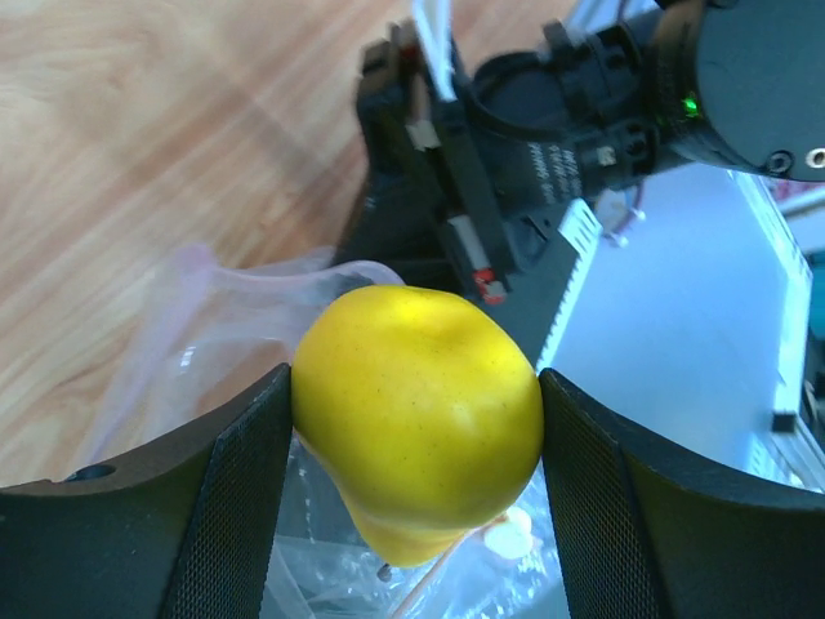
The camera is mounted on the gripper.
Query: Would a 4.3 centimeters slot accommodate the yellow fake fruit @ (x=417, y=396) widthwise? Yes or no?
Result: No.
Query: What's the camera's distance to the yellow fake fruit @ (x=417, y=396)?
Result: ~0.112 meters.
